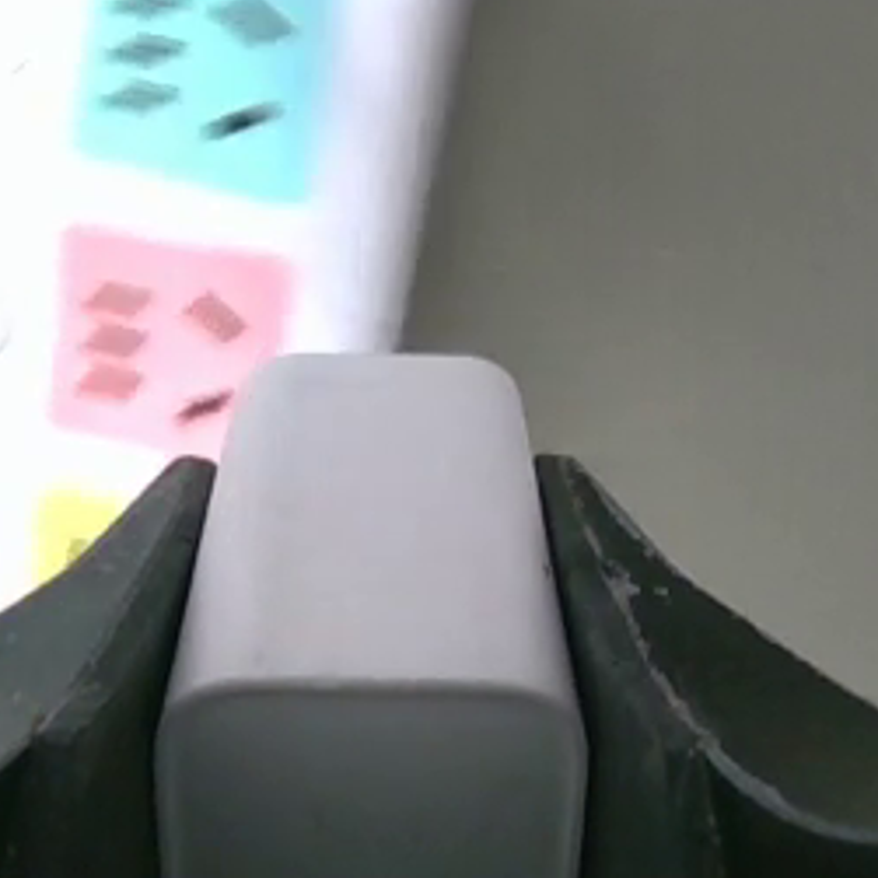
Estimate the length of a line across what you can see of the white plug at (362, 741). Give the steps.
True size ~ 2.9 cm
Endpoints: (159, 741), (582, 741)
Size in pixels = 582 - 159 = 423 px
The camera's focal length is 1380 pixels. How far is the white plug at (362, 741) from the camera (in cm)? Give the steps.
Distance from the camera = focal length * true size / size in pixels = 1380 * 2.9 / 423 = 9.5 cm
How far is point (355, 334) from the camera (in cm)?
19.1
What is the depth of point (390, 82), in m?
0.179
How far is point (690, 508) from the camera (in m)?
0.222
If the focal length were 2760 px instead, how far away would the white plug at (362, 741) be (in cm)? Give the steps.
Distance from the camera = focal length * true size / size in pixels = 2760 * 2.9 / 423 = 18.9 cm
